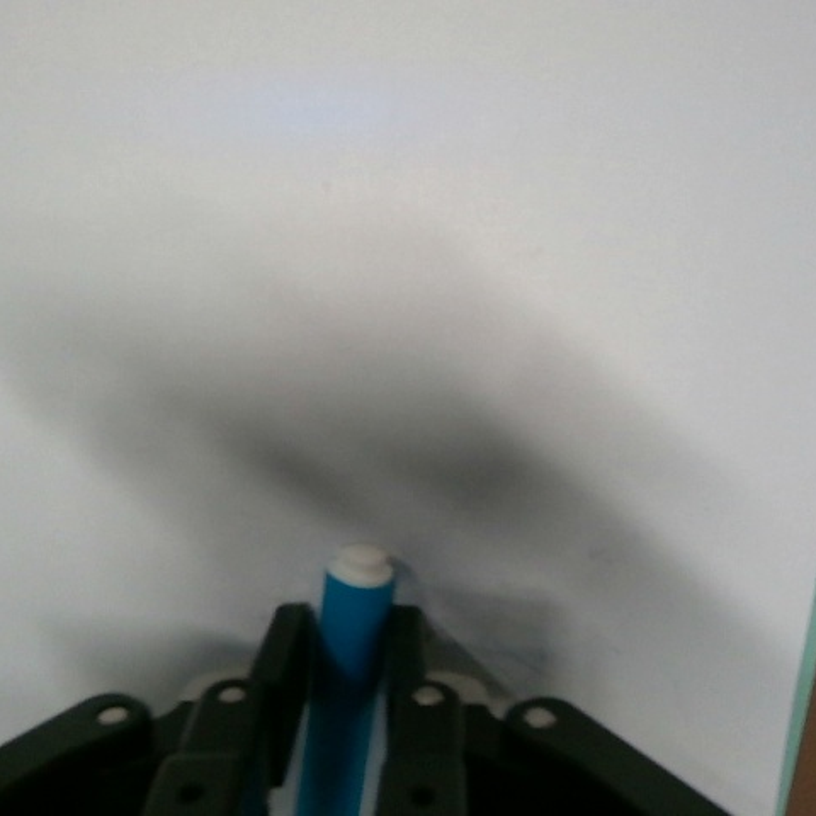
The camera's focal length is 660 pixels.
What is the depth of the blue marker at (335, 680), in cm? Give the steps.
Actual span ≈ 1.4 cm
Edges: (314, 677), (375, 686)
Span in the image = √((375 − 314)² + (686 − 677)²) = 62 px
Distance = focal length × actual span ÷ span in the image = 660 × 1.4 ÷ 62 = 14.9 cm
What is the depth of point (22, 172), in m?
0.153
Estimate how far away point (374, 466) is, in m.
0.156
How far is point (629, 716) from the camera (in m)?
0.160
